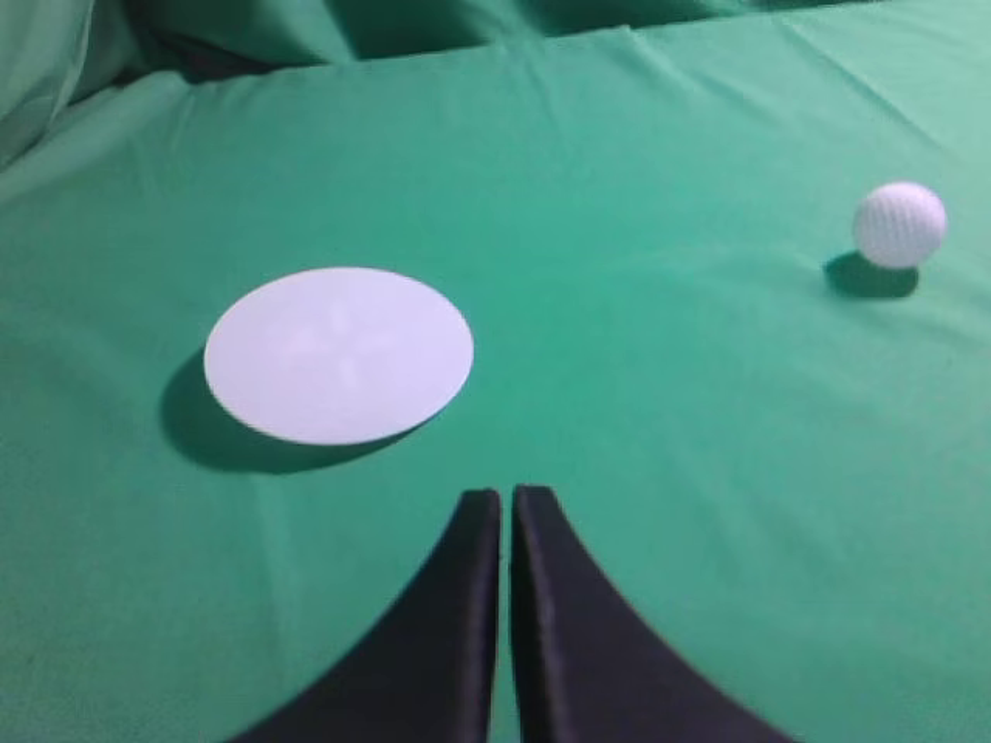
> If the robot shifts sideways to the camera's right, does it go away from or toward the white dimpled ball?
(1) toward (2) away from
1
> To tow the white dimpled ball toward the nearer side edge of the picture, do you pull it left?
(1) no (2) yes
1
